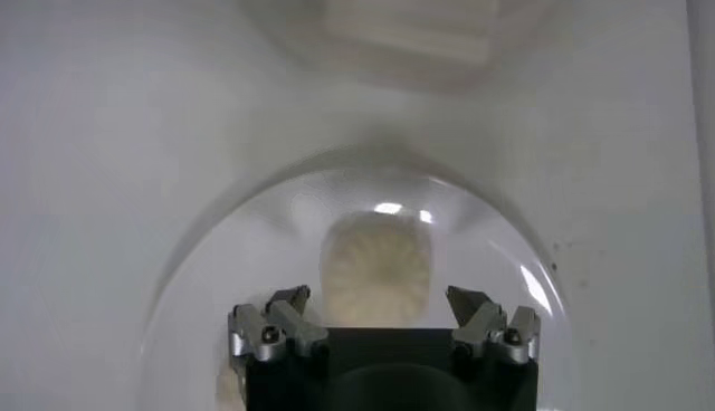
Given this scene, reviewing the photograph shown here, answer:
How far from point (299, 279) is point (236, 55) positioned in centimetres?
17.9

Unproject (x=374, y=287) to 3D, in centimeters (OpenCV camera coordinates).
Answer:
(1.0, 5.9, 26.8)

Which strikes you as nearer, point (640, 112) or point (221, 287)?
point (221, 287)

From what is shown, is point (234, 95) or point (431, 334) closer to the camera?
point (431, 334)

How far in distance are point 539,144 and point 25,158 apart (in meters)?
0.39

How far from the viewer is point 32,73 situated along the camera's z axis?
0.26 m

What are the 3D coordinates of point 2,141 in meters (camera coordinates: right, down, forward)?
(-0.254, -0.047, 0.257)

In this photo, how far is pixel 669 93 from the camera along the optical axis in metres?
0.32

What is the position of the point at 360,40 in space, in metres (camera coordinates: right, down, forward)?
(-0.001, -0.134, 0.293)

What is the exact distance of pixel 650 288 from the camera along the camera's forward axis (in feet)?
0.99

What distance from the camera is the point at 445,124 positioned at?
294 millimetres

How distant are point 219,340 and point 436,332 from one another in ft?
0.54

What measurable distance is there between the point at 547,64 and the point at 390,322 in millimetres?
252

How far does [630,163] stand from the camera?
0.31 m

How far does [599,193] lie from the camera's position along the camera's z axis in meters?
0.30

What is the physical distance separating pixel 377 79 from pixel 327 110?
0.154ft

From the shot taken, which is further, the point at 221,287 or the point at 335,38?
the point at 335,38

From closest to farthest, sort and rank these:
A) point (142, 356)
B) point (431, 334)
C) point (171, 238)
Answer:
point (431, 334), point (142, 356), point (171, 238)

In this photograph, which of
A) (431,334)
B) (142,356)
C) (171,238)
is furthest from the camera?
(171,238)

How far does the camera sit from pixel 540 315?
27.6 centimetres

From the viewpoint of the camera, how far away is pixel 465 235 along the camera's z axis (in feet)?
0.90

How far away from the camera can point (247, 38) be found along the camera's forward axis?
284 mm

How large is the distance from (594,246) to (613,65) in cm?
16.0
